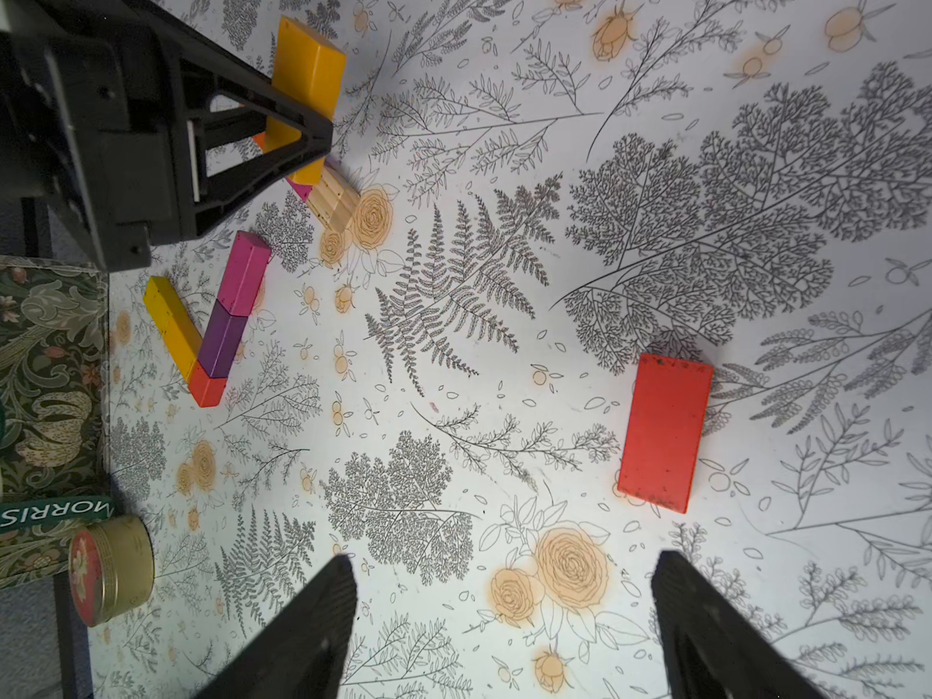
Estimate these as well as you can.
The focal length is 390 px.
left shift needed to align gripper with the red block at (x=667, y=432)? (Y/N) N.
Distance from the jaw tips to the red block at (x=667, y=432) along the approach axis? 74 millimetres more.
